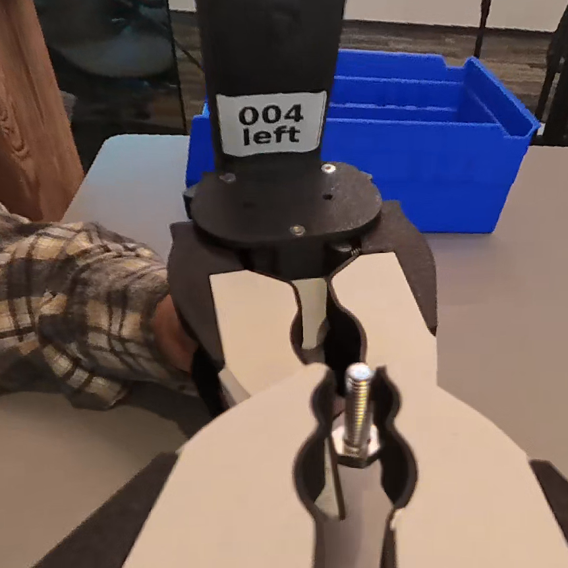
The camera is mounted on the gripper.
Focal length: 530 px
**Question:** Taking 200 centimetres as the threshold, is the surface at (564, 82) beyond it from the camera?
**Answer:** Nope

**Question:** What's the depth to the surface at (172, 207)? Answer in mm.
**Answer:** 563 millimetres

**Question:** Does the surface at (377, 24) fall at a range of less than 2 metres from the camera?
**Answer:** Nope

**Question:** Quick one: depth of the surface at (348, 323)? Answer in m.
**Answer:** 0.177 metres

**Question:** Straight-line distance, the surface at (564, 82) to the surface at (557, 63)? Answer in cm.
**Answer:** 82.7 centimetres

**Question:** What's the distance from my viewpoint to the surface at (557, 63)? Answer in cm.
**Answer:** 192.5 centimetres

